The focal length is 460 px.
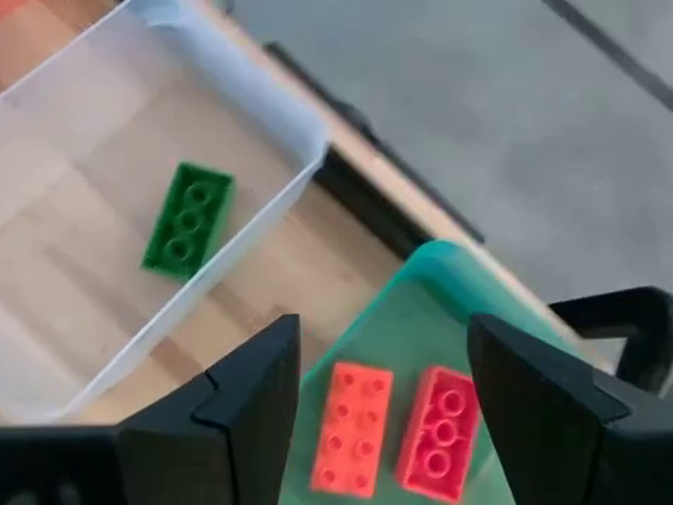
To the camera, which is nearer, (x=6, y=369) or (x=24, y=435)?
(x=24, y=435)

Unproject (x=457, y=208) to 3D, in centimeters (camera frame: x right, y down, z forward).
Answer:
(33.2, -12.1, 123.4)

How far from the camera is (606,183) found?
132.7cm

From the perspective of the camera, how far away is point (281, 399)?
87mm

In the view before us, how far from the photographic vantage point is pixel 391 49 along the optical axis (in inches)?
52.24

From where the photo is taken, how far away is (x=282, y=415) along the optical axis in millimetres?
88

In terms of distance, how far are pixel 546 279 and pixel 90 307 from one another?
1197mm

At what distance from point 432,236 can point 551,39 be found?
4.840ft

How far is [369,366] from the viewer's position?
0.875 ft

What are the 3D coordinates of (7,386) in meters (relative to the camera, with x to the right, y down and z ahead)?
(-0.144, 0.059, 0.199)

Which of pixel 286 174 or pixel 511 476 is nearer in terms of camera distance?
pixel 511 476

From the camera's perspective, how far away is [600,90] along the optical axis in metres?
1.409

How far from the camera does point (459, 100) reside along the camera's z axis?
132.0 centimetres

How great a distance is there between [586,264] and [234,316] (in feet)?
4.086

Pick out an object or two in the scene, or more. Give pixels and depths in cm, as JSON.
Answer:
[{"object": "green block", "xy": [187, 218], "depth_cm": 25.2}]

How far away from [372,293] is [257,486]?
8.17 inches

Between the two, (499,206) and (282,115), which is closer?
(282,115)

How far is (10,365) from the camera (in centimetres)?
24.3
